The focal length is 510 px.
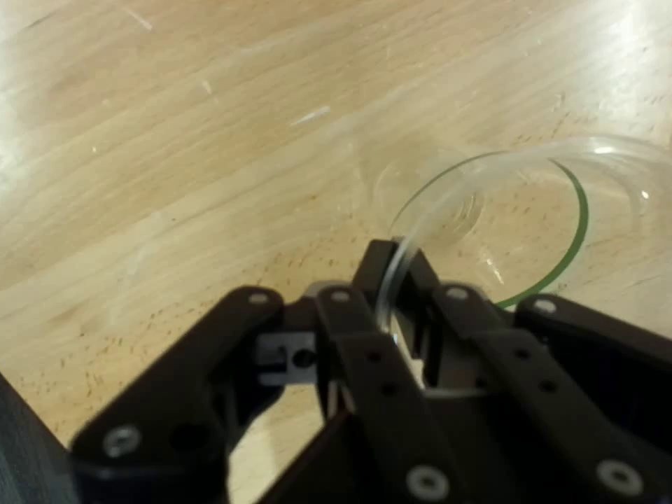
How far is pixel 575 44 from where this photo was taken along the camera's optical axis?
0.718 ft

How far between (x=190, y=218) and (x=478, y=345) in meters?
0.160

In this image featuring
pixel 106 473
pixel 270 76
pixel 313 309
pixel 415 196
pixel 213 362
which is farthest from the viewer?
pixel 415 196

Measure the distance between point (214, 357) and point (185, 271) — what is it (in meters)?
0.142

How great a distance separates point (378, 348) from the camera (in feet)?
0.338

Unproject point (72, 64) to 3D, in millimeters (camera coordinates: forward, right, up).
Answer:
(201, -106, 76)

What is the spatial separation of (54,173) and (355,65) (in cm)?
13.7

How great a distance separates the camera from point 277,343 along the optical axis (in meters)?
0.121

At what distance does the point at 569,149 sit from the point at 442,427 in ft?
0.607

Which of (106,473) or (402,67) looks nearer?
(106,473)

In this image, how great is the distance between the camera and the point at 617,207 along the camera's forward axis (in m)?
0.248

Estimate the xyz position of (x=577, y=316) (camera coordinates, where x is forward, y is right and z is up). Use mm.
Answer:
(122, 56, -15)

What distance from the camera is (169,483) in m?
0.077

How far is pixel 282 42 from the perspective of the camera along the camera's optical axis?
206 millimetres

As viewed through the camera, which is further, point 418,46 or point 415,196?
point 415,196

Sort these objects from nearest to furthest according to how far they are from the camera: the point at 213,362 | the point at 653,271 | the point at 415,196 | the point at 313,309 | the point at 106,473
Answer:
1. the point at 106,473
2. the point at 213,362
3. the point at 313,309
4. the point at 415,196
5. the point at 653,271

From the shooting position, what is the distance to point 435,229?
0.795 feet

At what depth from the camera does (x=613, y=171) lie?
0.241 metres

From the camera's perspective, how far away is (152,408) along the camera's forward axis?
0.089m

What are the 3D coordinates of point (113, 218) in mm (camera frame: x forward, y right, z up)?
(225, -100, 15)

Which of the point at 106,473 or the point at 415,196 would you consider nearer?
the point at 106,473

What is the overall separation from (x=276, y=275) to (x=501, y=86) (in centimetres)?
13.1

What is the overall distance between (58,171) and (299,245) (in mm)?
110
